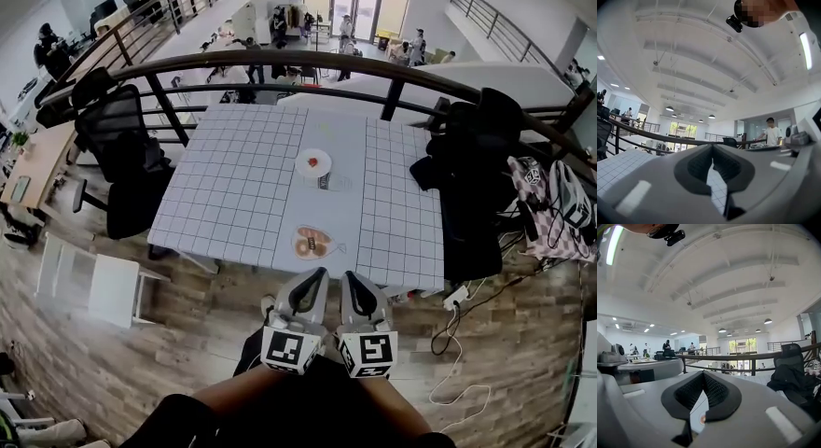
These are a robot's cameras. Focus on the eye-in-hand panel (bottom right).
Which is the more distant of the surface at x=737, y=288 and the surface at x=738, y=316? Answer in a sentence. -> Ranking the surface at x=737, y=288 and the surface at x=738, y=316 by depth, the farther comes out as the surface at x=738, y=316.
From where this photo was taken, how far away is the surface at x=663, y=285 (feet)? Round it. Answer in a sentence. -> From where the picture was taken, the surface at x=663, y=285 is about 6 feet away.
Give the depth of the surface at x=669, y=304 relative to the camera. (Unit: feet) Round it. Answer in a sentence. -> Measured from the camera, the surface at x=669, y=304 is 9 feet away.
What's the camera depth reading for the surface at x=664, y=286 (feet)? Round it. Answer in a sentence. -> Relative to the camera, the surface at x=664, y=286 sits at a depth of 6 feet.
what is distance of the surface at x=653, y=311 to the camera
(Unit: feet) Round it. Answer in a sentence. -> Measured from the camera, the surface at x=653, y=311 is 7 feet away.
